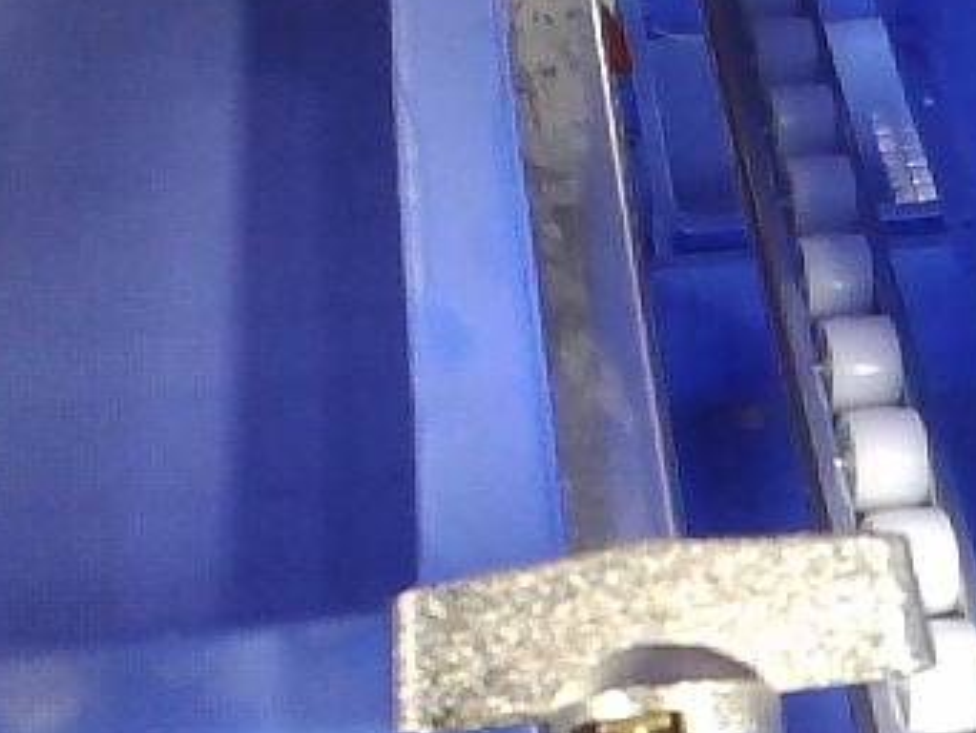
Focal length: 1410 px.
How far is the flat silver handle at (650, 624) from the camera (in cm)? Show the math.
Real span ≈ 4.4 cm
Edges: (393, 656), (916, 592)
Span in the image = √((916 - 393)² + (656 - 592)²) = 527 px
Distance = focal length · real span / span in the image = 1410 · 4.4 / 527 = 11.8 cm
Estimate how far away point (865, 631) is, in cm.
11.7
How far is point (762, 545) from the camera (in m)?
0.120
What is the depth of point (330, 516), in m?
0.369
